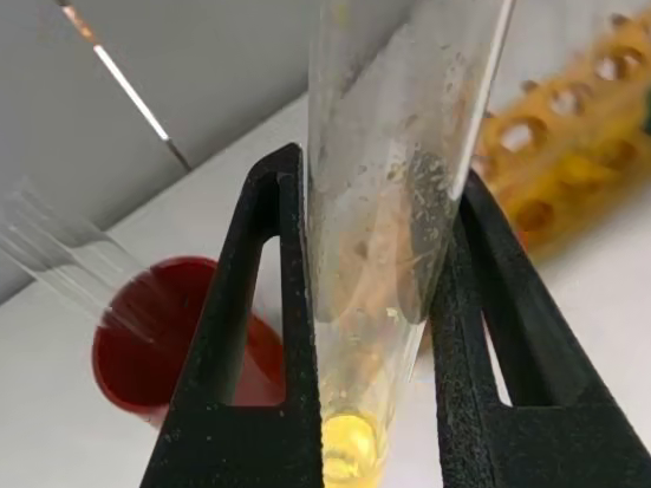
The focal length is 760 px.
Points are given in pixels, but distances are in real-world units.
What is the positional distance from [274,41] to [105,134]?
0.431 ft

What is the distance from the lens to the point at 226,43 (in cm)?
50.0

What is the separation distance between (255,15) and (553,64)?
19.7cm

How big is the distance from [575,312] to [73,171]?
1.076ft

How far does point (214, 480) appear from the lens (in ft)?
0.25

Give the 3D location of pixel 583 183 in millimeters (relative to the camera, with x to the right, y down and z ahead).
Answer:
(140, -33, 421)

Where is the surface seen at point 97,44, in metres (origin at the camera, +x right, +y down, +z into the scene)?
(-0.140, -0.123, 0.455)

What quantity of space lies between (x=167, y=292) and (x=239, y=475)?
1.073 ft

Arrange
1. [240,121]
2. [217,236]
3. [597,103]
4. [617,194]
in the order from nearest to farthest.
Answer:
[597,103] → [617,194] → [217,236] → [240,121]

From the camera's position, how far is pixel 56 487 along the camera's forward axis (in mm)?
446

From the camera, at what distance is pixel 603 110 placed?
0.36m

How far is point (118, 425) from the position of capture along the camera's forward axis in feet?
1.49

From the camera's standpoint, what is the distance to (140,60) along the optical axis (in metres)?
0.48

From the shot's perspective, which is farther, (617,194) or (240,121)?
(240,121)

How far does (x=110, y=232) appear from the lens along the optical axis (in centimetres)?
54.0

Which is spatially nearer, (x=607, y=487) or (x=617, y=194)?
(x=607, y=487)

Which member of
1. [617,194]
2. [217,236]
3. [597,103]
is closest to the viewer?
[597,103]

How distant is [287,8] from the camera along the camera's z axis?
1.662 ft

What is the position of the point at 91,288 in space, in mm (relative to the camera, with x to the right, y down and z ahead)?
(-160, 30, 517)

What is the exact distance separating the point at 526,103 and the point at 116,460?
11.81 inches

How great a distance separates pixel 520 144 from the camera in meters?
0.37

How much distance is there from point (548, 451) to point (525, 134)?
312 mm
